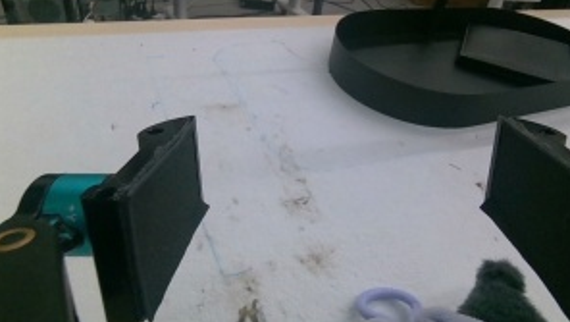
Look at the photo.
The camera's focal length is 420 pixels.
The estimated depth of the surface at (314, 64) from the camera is 360 mm.
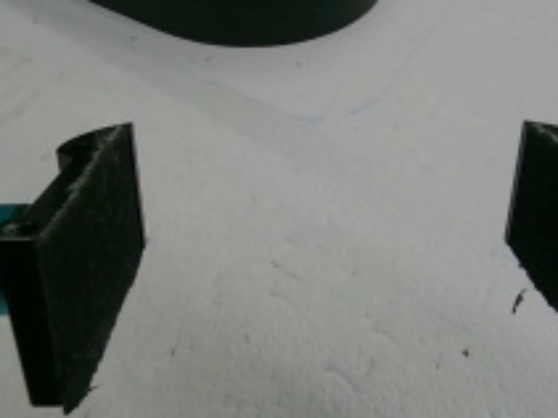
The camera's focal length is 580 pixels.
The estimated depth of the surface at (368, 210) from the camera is 205 mm.
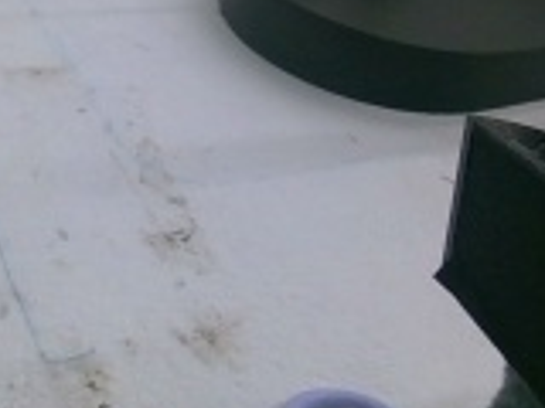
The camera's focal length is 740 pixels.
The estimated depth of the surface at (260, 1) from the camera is 317 mm.
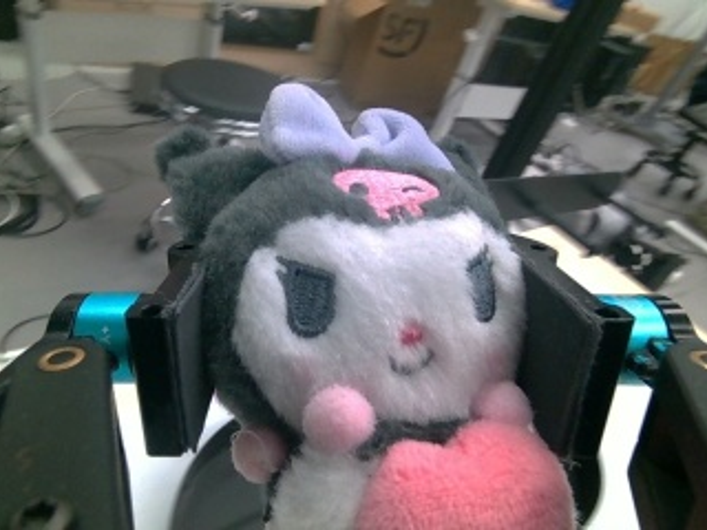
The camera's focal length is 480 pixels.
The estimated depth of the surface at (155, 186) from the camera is 1503 mm.
